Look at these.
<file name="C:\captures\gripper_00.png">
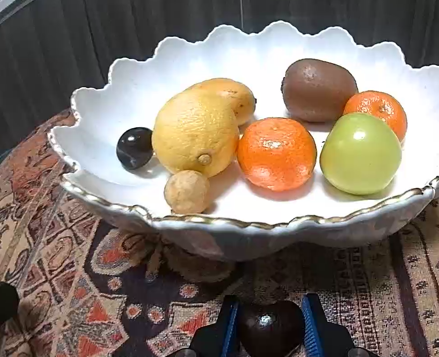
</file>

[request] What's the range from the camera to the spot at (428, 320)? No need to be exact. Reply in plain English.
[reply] Looks like 9 centimetres.
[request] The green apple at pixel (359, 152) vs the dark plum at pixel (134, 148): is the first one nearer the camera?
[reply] yes
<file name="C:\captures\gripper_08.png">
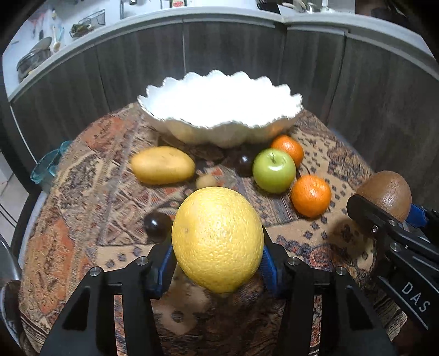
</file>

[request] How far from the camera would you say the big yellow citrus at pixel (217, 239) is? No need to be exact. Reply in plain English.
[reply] I'd estimate 8 centimetres.
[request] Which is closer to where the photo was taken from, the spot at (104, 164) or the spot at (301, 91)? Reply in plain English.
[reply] That's the spot at (104, 164).
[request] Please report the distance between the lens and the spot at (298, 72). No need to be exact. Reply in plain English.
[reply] Roughly 50 centimetres.
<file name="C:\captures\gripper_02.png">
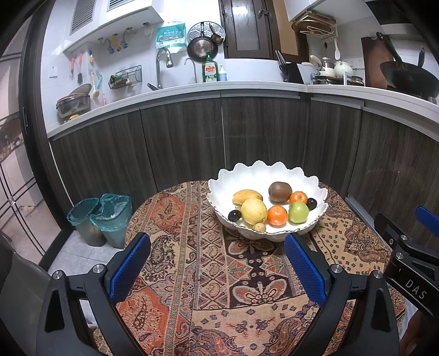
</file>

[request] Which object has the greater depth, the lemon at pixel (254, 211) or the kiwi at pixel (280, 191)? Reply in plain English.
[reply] The kiwi, it's more distant.
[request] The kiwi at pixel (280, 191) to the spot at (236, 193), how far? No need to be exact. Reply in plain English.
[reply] It comes to 11 centimetres.
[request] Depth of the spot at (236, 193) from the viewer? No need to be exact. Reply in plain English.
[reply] It's 42 centimetres away.
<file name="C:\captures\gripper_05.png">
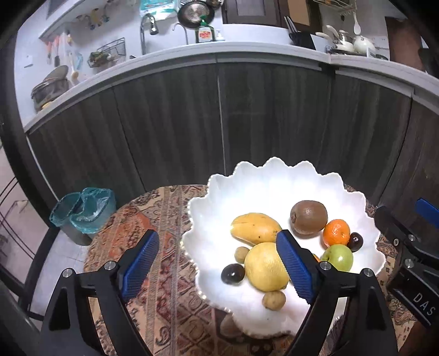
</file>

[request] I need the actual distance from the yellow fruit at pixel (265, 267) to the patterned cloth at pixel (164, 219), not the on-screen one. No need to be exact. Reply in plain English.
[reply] Straight line: 20 centimetres.
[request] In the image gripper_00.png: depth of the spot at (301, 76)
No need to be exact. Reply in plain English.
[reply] About 19 centimetres.
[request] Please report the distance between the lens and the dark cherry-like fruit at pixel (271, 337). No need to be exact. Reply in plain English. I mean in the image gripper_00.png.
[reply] Estimated at 9 centimetres.
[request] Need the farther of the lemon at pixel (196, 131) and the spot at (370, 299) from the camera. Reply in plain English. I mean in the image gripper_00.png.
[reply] The lemon at pixel (196, 131), it's more distant.
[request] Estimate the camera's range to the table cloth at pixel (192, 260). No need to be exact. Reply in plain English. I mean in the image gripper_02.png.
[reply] Roughly 29 centimetres from the viewpoint.
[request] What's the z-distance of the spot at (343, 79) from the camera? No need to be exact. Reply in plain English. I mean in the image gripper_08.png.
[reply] Maybe 31 centimetres.
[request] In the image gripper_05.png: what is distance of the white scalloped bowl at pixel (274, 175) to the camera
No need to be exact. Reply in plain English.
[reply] Its depth is about 30 centimetres.
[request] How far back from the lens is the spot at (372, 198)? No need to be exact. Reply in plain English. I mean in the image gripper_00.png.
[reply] 14 centimetres or so.
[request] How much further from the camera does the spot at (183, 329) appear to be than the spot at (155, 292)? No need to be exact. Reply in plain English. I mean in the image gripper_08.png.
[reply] 3 centimetres.
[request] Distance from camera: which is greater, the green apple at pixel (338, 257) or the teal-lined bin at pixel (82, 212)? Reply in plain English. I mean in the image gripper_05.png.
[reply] The teal-lined bin.
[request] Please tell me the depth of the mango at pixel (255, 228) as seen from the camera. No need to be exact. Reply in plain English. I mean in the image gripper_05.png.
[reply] Around 22 centimetres.
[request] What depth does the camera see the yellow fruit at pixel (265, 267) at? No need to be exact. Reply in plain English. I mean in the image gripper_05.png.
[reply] About 16 centimetres.
